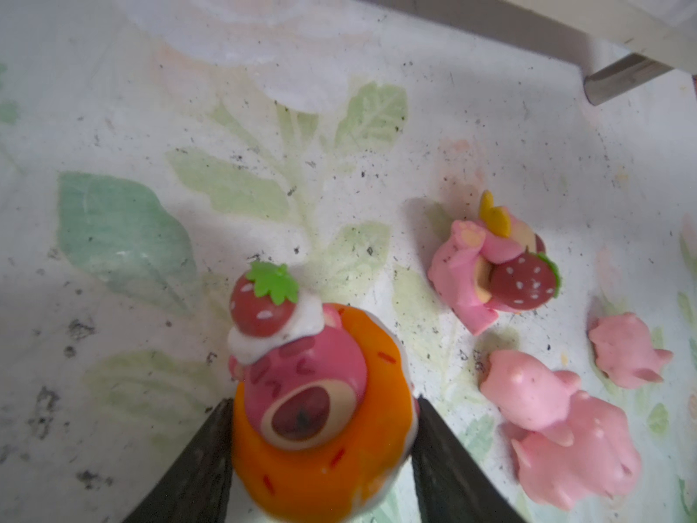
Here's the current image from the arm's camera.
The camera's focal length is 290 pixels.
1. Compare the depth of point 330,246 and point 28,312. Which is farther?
point 330,246
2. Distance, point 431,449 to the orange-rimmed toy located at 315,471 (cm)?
3.1
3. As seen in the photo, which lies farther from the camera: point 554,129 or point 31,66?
point 554,129
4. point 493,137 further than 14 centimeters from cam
Yep.
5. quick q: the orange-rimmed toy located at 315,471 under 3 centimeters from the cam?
Nope.
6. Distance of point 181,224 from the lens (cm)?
9.7
